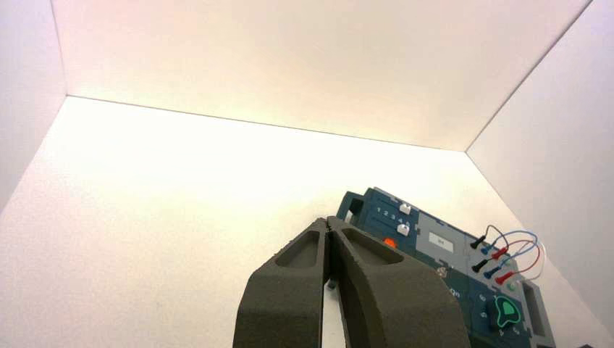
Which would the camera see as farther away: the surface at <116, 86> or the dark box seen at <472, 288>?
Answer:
The surface at <116, 86>
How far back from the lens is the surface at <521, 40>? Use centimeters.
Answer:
79.3 cm
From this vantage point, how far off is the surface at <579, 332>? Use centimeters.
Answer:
64.2 cm
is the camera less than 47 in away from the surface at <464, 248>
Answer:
Yes
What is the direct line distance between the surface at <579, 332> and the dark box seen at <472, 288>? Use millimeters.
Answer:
345 mm
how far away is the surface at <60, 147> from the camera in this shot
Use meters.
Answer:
0.563 m
